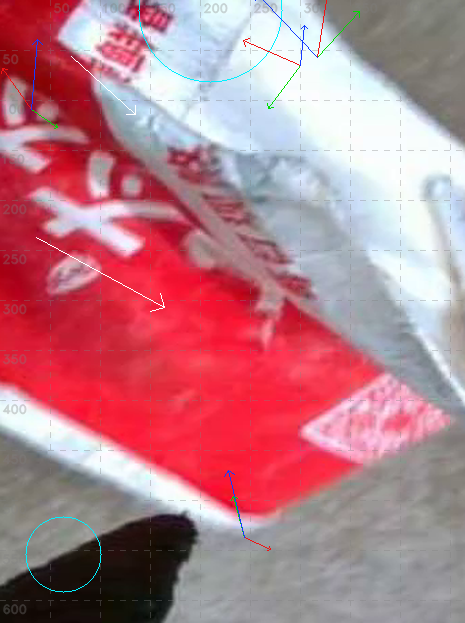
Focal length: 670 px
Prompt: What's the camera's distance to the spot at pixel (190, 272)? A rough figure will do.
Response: 147 millimetres

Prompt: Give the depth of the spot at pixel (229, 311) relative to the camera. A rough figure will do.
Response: 154 millimetres

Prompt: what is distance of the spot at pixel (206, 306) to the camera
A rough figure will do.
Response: 152 millimetres

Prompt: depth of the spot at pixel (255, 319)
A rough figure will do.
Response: 156 millimetres

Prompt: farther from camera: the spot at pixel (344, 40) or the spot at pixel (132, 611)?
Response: the spot at pixel (344, 40)

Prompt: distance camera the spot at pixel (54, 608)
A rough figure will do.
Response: 110 millimetres

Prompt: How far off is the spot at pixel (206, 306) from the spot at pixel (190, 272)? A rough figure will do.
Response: 9 millimetres

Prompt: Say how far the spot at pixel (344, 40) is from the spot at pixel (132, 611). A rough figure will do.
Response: 113 millimetres

